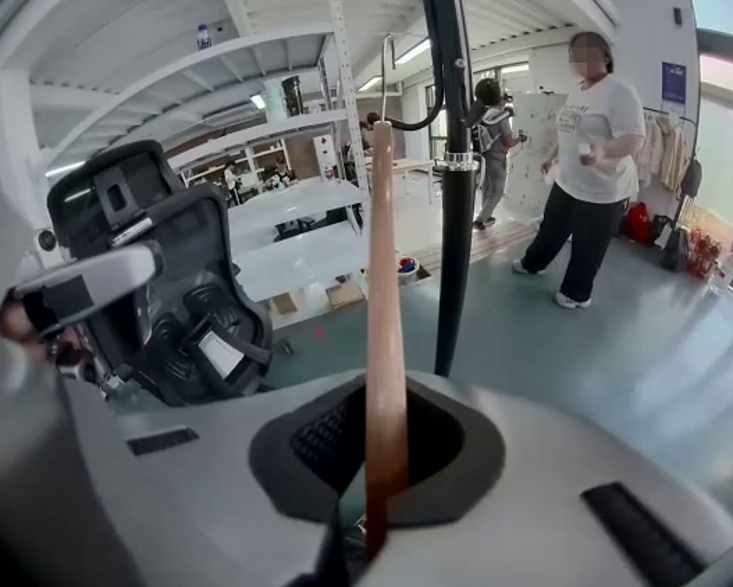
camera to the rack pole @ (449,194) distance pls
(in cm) Estimated at 27.3 cm.
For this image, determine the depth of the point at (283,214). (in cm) It's 102.4 cm away.
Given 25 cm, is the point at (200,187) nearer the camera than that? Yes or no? No
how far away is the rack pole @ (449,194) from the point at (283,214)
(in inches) Roughly 38.5 in in a straight line.
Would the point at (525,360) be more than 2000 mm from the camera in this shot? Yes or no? No
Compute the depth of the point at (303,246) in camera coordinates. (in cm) I'd estimate 149.7 cm.
